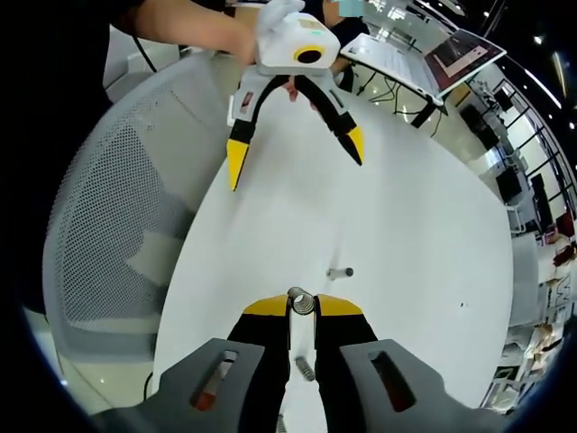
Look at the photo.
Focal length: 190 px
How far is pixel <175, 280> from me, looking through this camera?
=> Approximately 20.9 centimeters
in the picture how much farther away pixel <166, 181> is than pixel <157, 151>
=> Approximately 2.9 centimeters
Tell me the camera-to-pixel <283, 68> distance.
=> Approximately 14.4 centimeters
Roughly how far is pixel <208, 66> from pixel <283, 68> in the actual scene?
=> Approximately 15.9 centimeters
